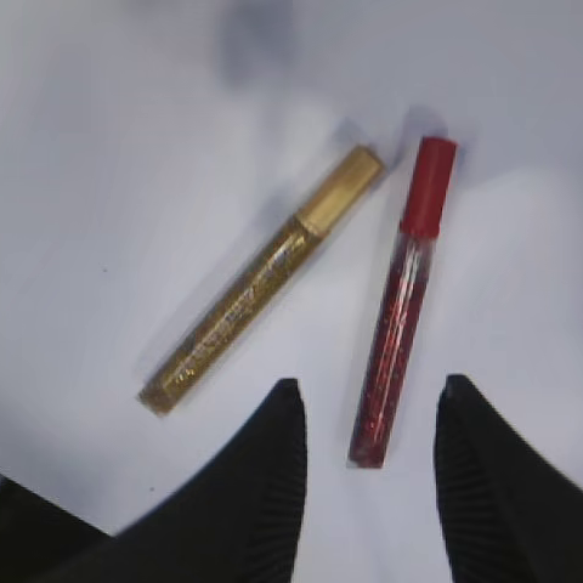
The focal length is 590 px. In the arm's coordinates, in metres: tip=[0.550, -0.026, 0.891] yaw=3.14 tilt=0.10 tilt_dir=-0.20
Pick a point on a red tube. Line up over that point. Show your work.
Red tube: pixel (401, 303)
Spot straight below the gripper: (388, 234)
Gap right in the image ≈ 0.005 m
Gap up in the image ≈ -0.020 m
Image right, in the arm's axes = (cos(yaw), sin(yaw)) = (cos(3.14), sin(3.14)) = (-1.000, 0.002)
Image up, in the arm's axes = (-sin(yaw), cos(yaw)) = (-0.002, -1.000)
Move = gap right × image right + gap up × image up = 0.005 × (-1.000, 0.002) + (-0.020) × (-0.002, -1.000) = (-0.005, 0.020) m
Goal = tip + move = (0.550, -0.026) + (-0.005, 0.020) = (0.545, -0.006) m
Length of the move = √((-0.005)² + 0.020²) = 0.021 m
Lined up before the move (within 0.02 m)? 0.021 ≥ 0.02, so no
